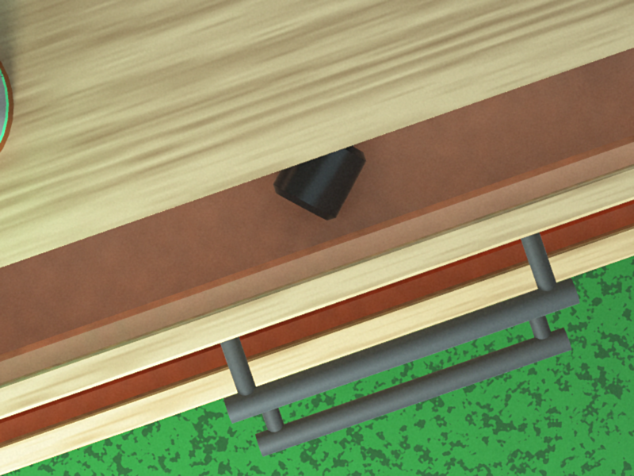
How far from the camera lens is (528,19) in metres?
0.834

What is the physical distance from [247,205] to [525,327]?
0.283 m

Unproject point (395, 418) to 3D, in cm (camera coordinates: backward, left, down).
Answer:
(-118.4, -4.2, 9.6)

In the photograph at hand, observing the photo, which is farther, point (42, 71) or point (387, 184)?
point (387, 184)

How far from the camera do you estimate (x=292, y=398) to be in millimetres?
895

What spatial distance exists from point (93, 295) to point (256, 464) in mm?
265

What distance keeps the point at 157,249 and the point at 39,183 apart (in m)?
0.119

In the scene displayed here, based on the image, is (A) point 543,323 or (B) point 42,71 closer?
(B) point 42,71

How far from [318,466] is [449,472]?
0.229ft

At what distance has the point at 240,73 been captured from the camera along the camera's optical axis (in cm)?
83.5

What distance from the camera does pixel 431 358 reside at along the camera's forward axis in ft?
3.882

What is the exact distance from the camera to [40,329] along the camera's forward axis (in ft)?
3.106

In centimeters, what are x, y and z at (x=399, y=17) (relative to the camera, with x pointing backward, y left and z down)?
(-83.4, -3.1, -8.3)

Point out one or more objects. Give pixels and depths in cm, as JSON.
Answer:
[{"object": "plug", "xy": [322, 182], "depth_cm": 91.1}]

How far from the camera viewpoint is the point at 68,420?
97.4 centimetres

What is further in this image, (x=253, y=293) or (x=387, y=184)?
(x=387, y=184)

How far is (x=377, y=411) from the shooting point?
100.7cm

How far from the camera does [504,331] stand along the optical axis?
1183 millimetres
